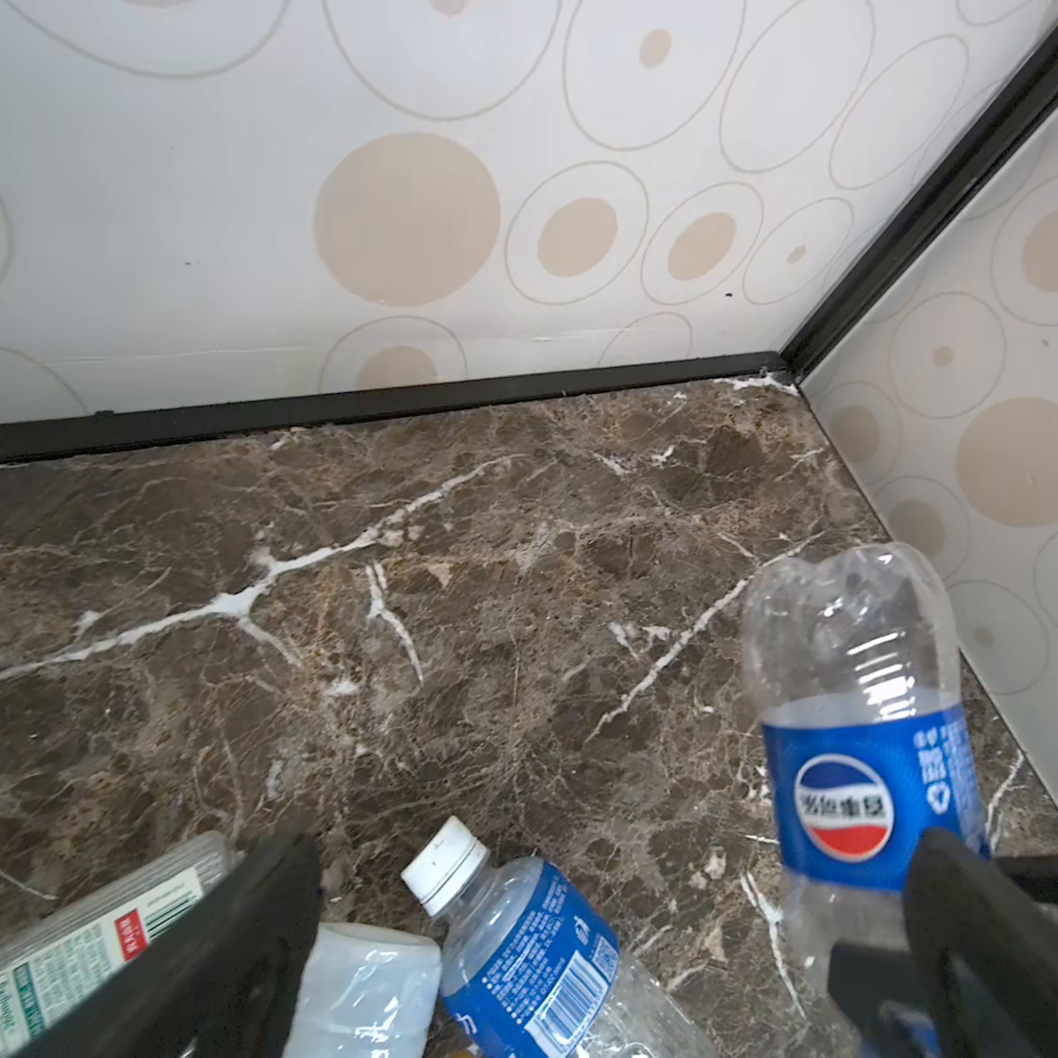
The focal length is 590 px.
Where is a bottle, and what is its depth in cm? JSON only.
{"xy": [853, 677], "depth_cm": 16.9}
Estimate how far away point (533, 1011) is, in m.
0.224
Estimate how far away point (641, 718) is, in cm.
36.1
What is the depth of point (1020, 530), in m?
0.519
